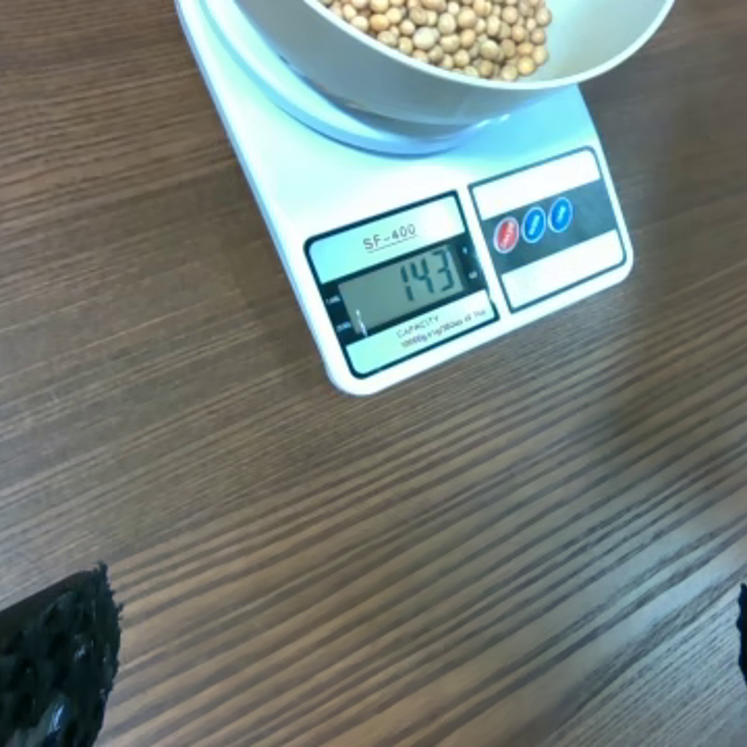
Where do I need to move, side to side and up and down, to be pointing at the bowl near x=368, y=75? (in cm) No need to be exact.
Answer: left: 2 cm / up: 6 cm
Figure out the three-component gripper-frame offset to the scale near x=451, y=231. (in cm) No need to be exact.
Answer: right: 0 cm / up: 1 cm / forward: 19 cm
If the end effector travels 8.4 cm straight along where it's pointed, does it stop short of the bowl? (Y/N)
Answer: Y
